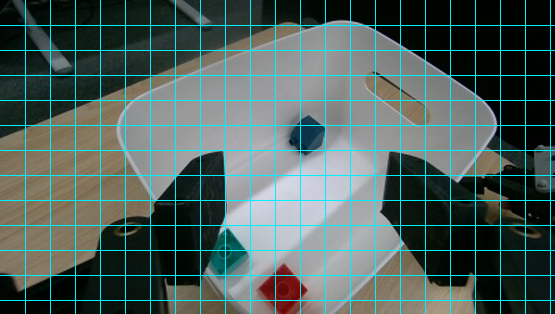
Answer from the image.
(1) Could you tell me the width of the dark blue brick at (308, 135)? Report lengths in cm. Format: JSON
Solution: {"estimate_cm": 4}
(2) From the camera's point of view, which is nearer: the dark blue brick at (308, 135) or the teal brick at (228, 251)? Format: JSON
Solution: {"estimate": "teal brick"}
